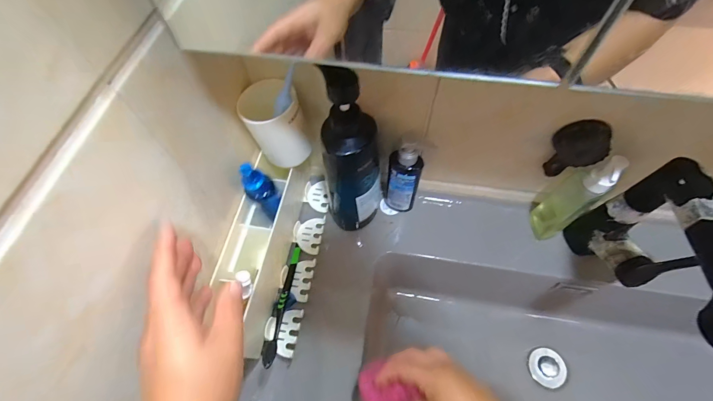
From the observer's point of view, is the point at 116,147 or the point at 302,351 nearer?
the point at 116,147

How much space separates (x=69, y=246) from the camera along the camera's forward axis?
19.8cm

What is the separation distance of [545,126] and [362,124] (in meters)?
0.23

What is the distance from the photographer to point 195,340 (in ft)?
0.70

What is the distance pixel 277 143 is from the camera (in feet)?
1.26

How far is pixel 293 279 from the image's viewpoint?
465 millimetres

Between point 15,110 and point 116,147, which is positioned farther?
point 116,147

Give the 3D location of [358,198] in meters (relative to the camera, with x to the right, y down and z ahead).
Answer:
(0.003, -0.003, 0.434)

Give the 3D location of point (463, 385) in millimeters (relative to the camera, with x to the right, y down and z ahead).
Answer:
(104, 179, 319)

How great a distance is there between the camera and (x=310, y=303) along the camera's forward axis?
1.512ft

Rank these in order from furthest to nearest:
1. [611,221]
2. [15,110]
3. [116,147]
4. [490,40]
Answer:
1. [490,40]
2. [611,221]
3. [116,147]
4. [15,110]

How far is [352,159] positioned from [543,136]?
23.9 cm

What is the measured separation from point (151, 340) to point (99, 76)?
16.7 centimetres

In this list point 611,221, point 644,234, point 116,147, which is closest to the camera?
point 116,147

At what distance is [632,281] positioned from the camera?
40.7 cm

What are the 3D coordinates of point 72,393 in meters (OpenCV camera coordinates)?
(-0.184, 0.125, 0.214)

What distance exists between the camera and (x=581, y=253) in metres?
0.50

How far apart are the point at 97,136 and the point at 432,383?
347 millimetres

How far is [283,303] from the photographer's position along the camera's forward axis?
429 millimetres

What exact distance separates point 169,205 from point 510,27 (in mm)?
574

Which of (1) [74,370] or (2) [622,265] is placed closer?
(1) [74,370]

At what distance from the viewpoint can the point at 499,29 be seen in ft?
1.83

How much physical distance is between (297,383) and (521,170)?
413 mm
